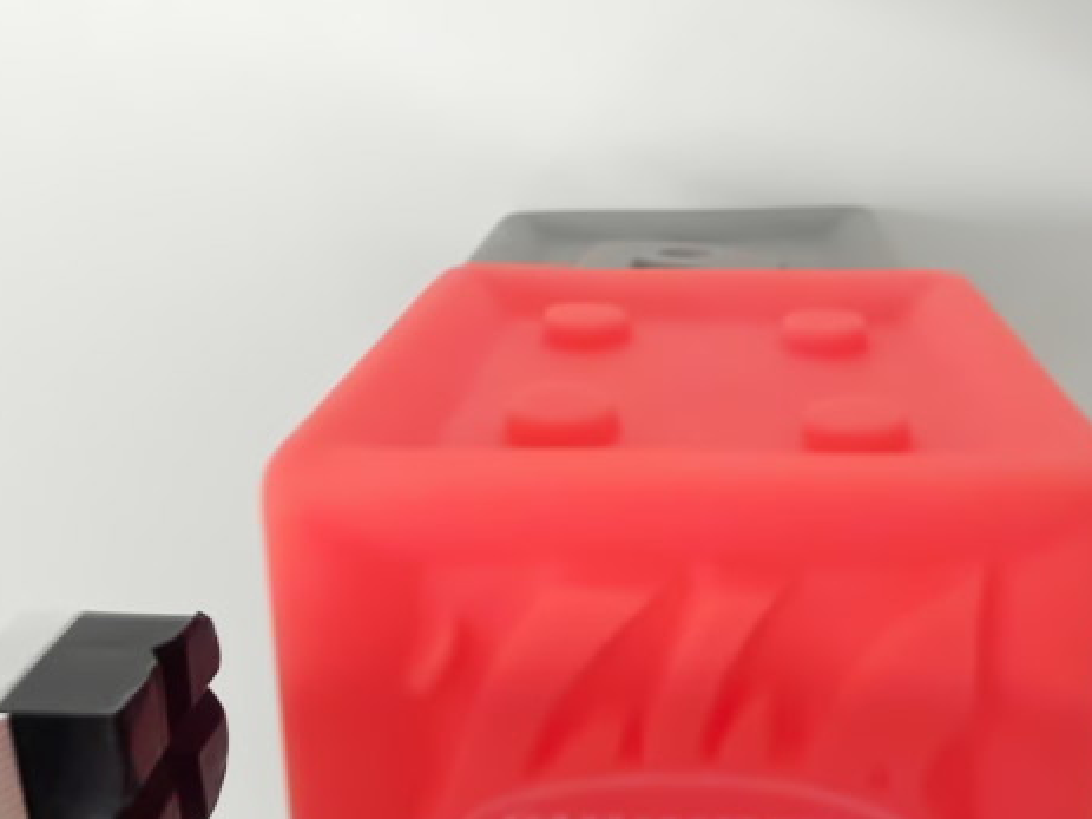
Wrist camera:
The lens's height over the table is 17.5 centimeters.
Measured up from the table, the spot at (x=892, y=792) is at 10.6 centimeters.
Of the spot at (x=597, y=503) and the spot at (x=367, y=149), the spot at (x=367, y=149) is lower.
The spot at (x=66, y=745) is 9.9 centimeters above the table.
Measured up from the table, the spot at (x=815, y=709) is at 10.5 centimeters.
